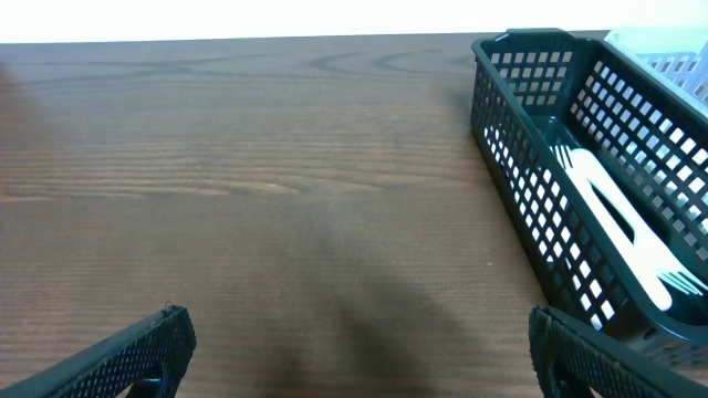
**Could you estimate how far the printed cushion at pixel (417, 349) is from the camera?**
I can't answer that: there isn't a printed cushion in the photo.

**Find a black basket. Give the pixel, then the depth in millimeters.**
(531, 166), 247 mm

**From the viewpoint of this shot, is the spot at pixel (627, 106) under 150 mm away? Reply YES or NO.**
NO.

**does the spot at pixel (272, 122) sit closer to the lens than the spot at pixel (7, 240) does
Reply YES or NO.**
NO.

